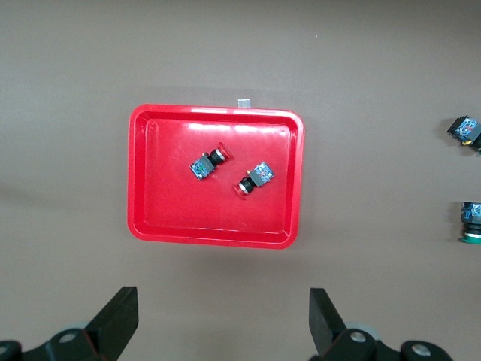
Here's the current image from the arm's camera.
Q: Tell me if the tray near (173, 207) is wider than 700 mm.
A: No
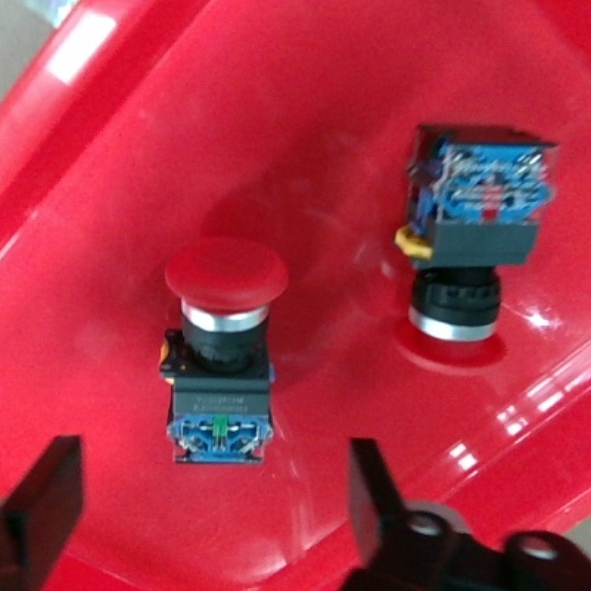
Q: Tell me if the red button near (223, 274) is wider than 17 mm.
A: Yes
